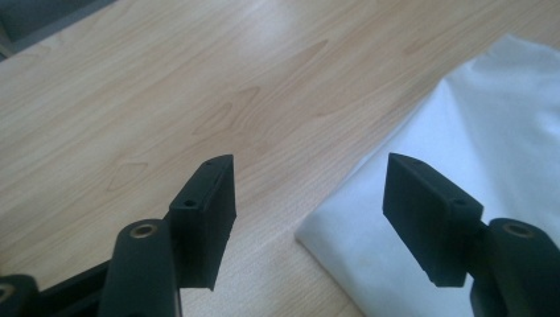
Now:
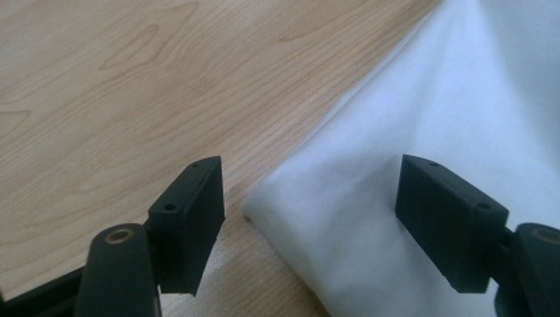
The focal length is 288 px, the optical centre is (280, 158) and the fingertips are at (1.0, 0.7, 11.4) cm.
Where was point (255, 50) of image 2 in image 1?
[300, 122]
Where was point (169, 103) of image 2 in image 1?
[241, 159]
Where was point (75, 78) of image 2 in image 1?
[177, 140]
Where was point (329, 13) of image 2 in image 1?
[352, 96]
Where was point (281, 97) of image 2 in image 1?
[319, 156]
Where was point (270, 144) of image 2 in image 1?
[312, 189]
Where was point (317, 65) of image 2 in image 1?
[344, 133]
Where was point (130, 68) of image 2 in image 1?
[213, 133]
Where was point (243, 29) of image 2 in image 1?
[291, 107]
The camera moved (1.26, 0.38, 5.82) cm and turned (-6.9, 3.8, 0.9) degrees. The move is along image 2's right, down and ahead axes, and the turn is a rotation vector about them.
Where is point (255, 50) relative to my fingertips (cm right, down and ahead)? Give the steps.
In image 1: (300, 122)
Lens distortion: small
Without the rotation = (300, 122) rotated by (6.9, -3.8, -0.9) degrees = (280, 86)
Shift in y = 86 − 50 = 36 px
Pixels from centre = 86 − 158 = -72 px
Depth = (focal length × move down − pixels from centre × move ahead) ÷ shift = (288 × 0.38 − (-72) × 5.82) ÷ 36 = (109.44 − (-419.04)) ÷ 36 = 528.48 ÷ 36 = 14.7 cm
Right of the camera = (x − centre x) × depth ÷ focal length = (255 − 280) × 14.7 ÷ 288 = -1.3 cm
Down from the camera = (y − centre y) × depth ÷ focal length = (50 − 158) × 14.7 ÷ 288 = -5.5 cm
From the fingertips = (right, down, depth) − fingertips = (-1.3, -5.5, 14.7) − (1.0, 0.7, 11.4) = (-2.3, -6.2, 3.3) cm
If I closed now, would that point be between the fingertips? no
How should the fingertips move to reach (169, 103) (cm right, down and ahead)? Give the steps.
In image 1: (241, 159)
Lens distortion: small
Without the rotation = (241, 159) rotated by (6.9, -3.8, -0.9) degrees = (221, 125)
Shift in x = 221 − 169 = 52 px
Pixels from centre = 221 − 280 = -59 px
Depth = (focal length × move right − pixels from centre × move ahead) ÷ shift = (288 × 1.26 − (-59) × 5.82) ÷ 52 = (362.88 − (-343.38)) ÷ 52 = 706.26 ÷ 52 = 13.6 cm
Right of the camera = (x − centre x) × depth ÷ focal length = (169 − 280) × 13.6 ÷ 288 = -5.2 cm
Down from the camera = (y − centre y) × depth ÷ focal length = (103 − 158) × 13.6 ÷ 288 = -2.6 cm
From the fingertips = (right, down, depth) − fingertips = (-5.2, -2.6, 13.6) − (1.0, 0.7, 11.4) = (-6.2, -3.3, 2.2) cm
If I closed now, would that point be between the fingertips? no
